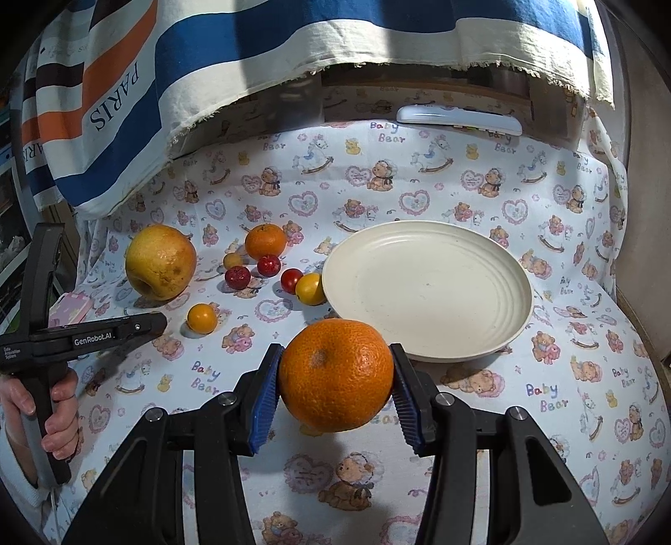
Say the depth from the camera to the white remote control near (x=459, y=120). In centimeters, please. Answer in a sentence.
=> The camera is separated from the white remote control near (x=459, y=120) by 20.4 centimetres.
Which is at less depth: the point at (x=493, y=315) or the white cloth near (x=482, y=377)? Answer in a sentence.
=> Looking at the point at (x=493, y=315) and the white cloth near (x=482, y=377), the camera sits closer to the white cloth near (x=482, y=377).
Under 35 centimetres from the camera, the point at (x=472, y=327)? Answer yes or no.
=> yes
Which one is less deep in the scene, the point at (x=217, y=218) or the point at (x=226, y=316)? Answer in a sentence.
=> Measured from the camera, the closer of the point at (x=217, y=218) and the point at (x=226, y=316) is the point at (x=226, y=316).
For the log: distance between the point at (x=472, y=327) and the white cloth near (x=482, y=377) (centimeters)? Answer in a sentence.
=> The distance of the point at (x=472, y=327) from the white cloth near (x=482, y=377) is about 4.7 centimetres.
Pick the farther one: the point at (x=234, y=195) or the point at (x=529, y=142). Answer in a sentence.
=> Checking the point at (x=234, y=195) against the point at (x=529, y=142), the farther from the camera turns out to be the point at (x=234, y=195).
